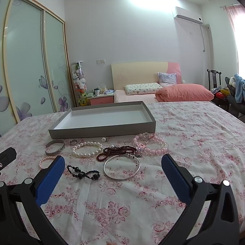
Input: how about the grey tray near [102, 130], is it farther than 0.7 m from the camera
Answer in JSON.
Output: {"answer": false}
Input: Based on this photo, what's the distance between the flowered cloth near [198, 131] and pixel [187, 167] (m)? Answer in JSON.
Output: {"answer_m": 0.159}
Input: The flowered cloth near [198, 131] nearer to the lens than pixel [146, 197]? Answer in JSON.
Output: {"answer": false}
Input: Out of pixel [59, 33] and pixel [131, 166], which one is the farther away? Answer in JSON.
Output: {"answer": "pixel [59, 33]"}
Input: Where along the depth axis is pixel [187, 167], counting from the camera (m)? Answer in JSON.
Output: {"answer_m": 0.194}
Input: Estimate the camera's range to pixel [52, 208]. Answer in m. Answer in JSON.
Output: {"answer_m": 0.126}
